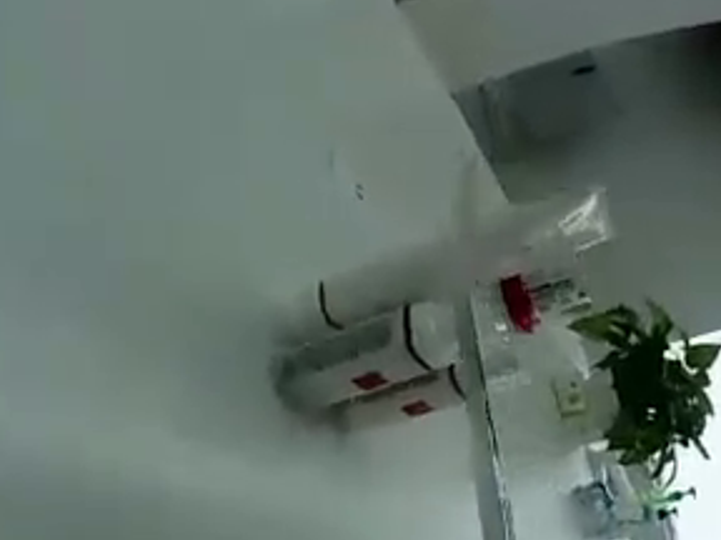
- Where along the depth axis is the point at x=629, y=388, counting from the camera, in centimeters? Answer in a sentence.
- The distance between the lens and the point at x=629, y=388 is 96.5 centimeters.
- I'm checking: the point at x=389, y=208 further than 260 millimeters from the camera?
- yes
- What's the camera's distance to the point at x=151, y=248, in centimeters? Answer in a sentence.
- The point at x=151, y=248 is at a depth of 23.0 centimeters.
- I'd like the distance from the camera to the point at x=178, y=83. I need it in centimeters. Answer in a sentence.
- In this image, the depth of the point at x=178, y=83 is roughly 28.2 centimeters.
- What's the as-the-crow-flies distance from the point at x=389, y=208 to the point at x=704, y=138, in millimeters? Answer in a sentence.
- In the real scene, the point at x=389, y=208 and the point at x=704, y=138 are separated by 2947 millimeters, point to point.
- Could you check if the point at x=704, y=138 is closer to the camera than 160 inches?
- yes
